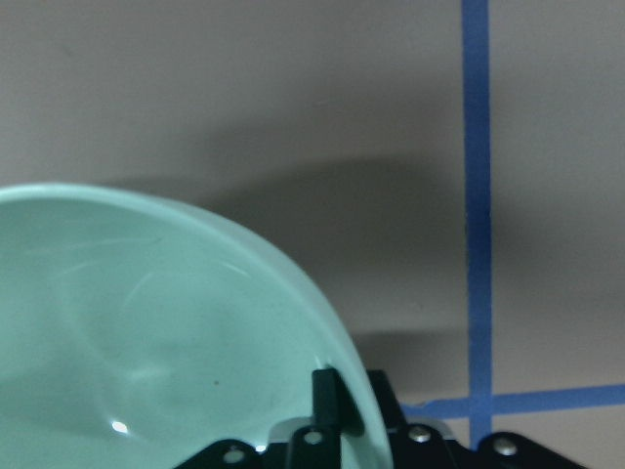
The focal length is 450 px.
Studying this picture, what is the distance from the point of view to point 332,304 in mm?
185

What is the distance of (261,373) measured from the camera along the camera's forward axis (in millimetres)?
176

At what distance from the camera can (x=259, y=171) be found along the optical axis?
0.174 metres

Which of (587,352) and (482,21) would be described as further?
(587,352)

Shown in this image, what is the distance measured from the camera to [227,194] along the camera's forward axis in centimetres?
17.6

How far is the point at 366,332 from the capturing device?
0.616 feet

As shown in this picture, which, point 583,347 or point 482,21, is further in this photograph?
point 583,347

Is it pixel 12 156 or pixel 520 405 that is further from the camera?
pixel 520 405

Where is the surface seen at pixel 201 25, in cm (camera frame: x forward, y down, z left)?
(16.4, -7.6, 4.1)

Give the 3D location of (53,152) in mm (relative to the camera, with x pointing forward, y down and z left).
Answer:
(172, -32, 99)

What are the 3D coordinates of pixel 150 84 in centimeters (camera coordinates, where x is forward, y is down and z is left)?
(16.7, -5.6, 6.1)

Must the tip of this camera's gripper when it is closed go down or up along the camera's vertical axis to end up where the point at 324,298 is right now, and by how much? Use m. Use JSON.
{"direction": "up", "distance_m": 0.033}

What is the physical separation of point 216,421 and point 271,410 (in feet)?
0.081

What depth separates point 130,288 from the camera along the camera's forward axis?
0.559ft

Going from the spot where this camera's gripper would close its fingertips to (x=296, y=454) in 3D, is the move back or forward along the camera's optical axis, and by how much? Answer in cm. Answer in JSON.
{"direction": "back", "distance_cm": 5.4}

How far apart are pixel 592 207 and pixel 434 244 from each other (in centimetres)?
6.4

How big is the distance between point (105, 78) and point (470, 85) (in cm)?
13.6

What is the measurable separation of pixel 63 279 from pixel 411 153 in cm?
13.7

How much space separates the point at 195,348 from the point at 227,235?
0.050 m

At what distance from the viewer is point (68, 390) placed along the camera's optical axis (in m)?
0.173

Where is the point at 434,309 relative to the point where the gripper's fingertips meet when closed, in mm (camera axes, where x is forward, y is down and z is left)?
(26, -28, -36)

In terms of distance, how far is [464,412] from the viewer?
0.195m

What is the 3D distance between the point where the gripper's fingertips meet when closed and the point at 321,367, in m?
0.015

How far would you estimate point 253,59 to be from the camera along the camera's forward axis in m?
0.166

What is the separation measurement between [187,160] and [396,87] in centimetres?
8.3
